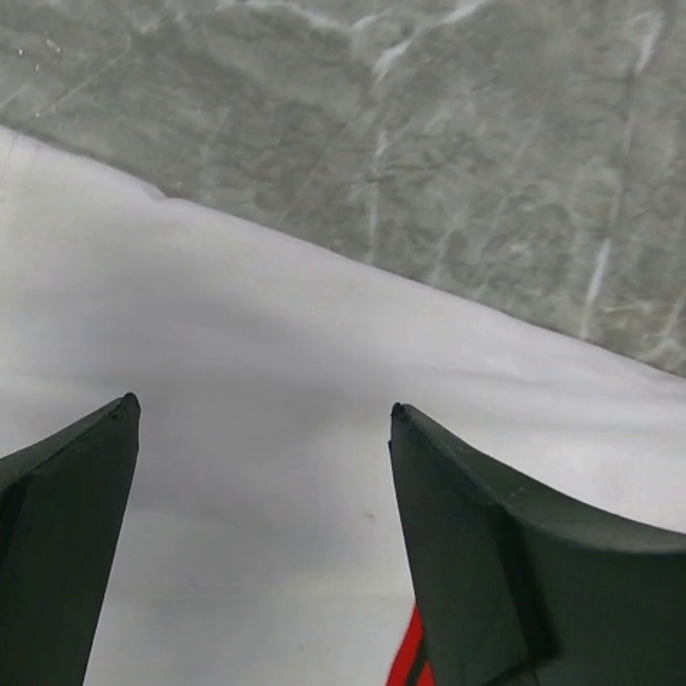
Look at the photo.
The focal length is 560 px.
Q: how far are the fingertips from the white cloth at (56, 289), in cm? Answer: About 8.2 centimetres
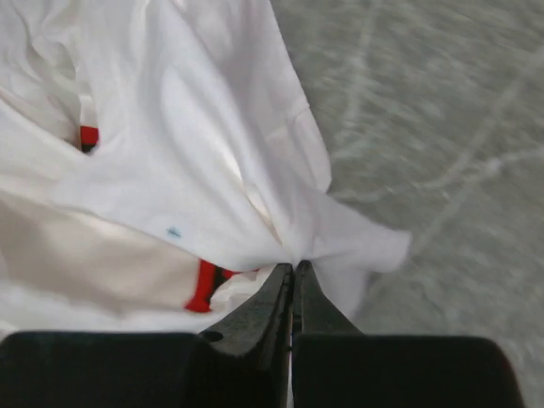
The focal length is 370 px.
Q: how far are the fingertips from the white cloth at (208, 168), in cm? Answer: About 8.1 centimetres
